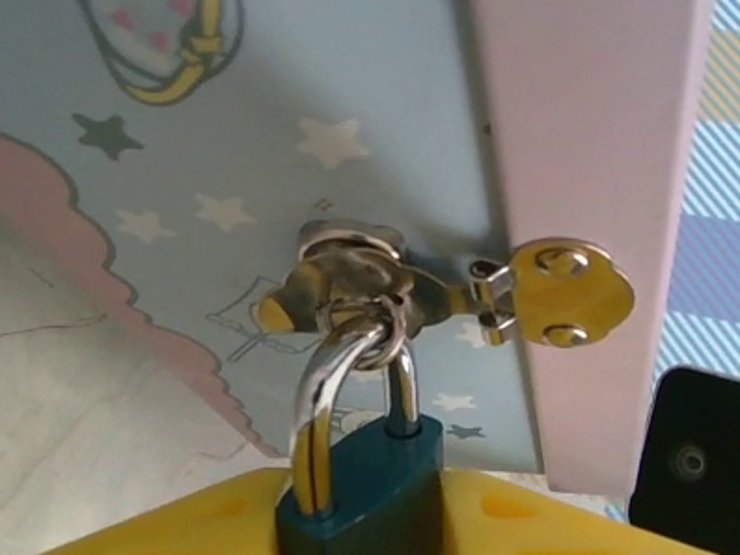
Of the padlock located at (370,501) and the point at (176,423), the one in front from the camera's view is the padlock located at (370,501).
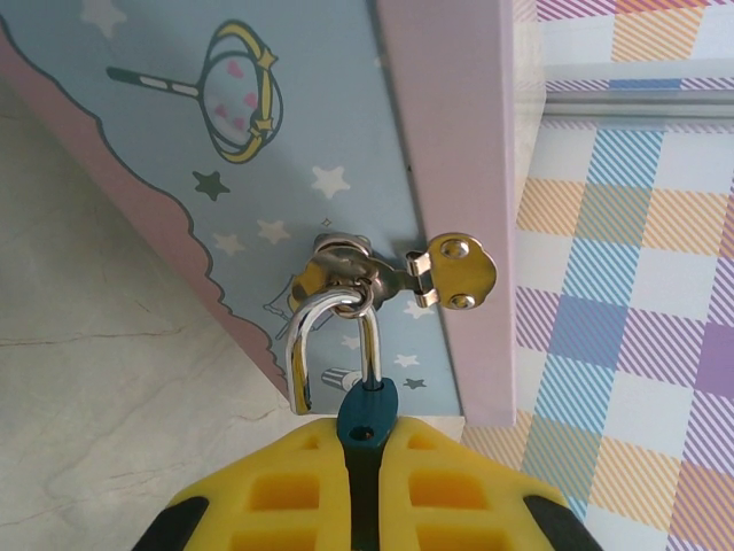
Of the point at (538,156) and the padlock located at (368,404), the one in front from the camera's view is the padlock located at (368,404).
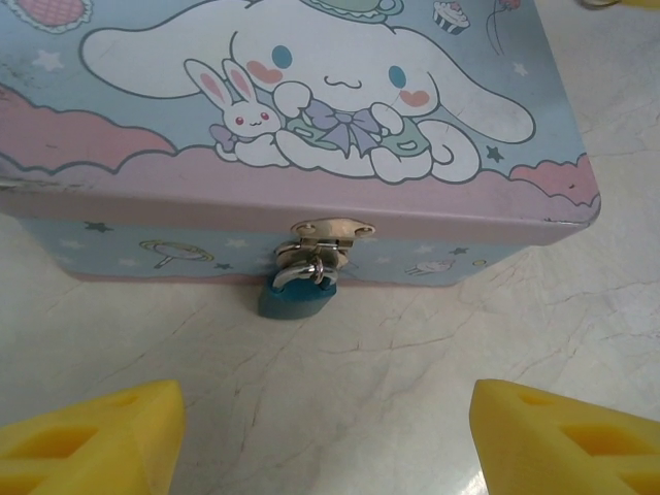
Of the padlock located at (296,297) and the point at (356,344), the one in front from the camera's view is the padlock located at (296,297).
